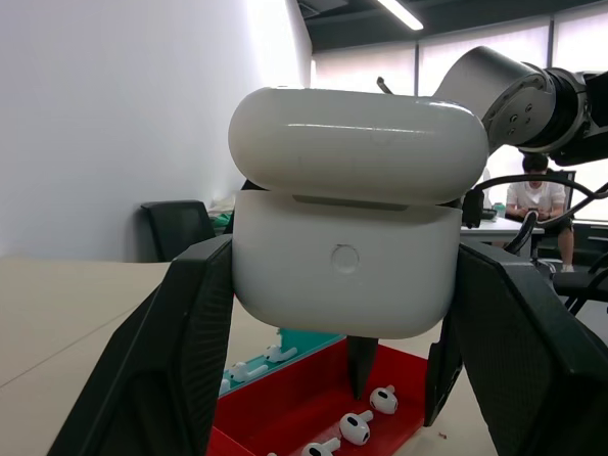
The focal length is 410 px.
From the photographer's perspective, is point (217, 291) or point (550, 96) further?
point (550, 96)

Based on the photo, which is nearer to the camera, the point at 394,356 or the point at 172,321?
the point at 172,321

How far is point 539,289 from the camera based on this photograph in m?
0.068

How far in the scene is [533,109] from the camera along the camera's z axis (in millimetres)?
278

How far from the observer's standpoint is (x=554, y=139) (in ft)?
1.002

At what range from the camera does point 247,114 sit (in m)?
0.076

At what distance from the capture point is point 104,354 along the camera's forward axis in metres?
0.064

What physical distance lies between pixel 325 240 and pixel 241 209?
0.067 ft

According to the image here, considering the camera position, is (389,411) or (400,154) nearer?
(400,154)

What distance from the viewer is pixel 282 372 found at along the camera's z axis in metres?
0.269

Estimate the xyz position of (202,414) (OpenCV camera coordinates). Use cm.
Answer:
(-1.8, 3.4, 7.3)

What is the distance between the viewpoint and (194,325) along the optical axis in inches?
2.64

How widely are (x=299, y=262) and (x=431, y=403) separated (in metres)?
0.194

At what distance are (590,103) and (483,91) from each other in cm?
9.5

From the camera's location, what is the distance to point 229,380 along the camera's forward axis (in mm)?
302

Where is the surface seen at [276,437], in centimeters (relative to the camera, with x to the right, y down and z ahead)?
(-1.8, 13.5, 25.9)

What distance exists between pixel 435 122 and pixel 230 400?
22.1 cm

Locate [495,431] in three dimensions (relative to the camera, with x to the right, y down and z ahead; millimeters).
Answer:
(35, 38, 73)

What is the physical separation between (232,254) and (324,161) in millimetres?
32

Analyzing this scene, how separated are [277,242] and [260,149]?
0.022m

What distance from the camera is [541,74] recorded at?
0.262 metres
